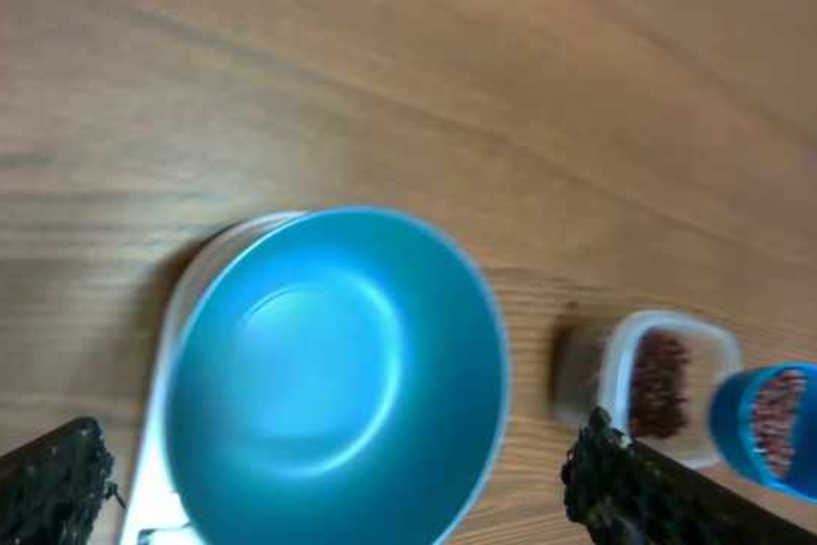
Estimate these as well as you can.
What left-right and up-down translation of the end effector aligns it with the round blue bowl at (x=807, y=483), leaving depth alone?
Right 0.296 m and down 0.188 m

How far ahead of the fingertips, along the gripper's axis, is the round blue bowl at (x=807, y=483)?
0.153 m

